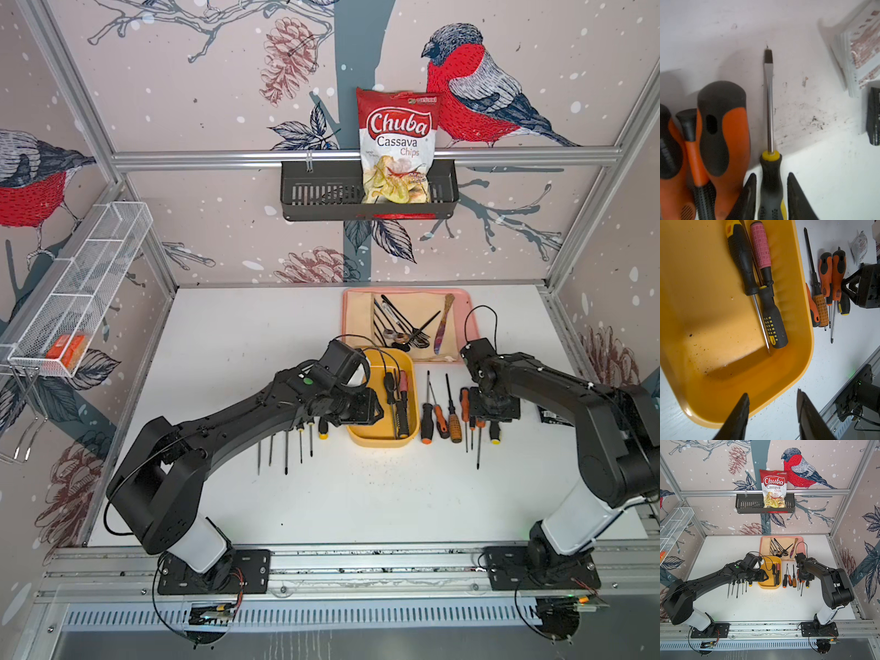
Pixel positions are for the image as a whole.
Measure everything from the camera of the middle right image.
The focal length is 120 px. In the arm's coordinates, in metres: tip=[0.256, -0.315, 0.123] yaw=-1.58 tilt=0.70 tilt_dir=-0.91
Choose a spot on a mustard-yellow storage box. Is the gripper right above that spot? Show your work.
Mustard-yellow storage box: at (693, 296)
Spot straight below the gripper: (734, 361)
Error right in the image ≈ -0.049 m
Error up in the image ≈ 0.085 m
Image right, in the arm's axes = (cos(yaw), sin(yaw)) = (cos(-1.58), sin(-1.58)) = (-0.009, -1.000)
Image up, in the arm's axes = (-sin(yaw), cos(yaw)) = (1.000, -0.009)
Move = error right · image right + error up · image up = -0.049 · (-0.009, -1.000) + 0.085 · (1.000, -0.009) = (0.085, 0.048) m
Target = tip + move = (0.256, -0.315) + (0.085, 0.048) = (0.341, -0.267) m
Distance to move = √(0.085² + 0.048²) = 0.098 m
Lined up (within 0.02 m)? 0.098 ≥ 0.02, so no
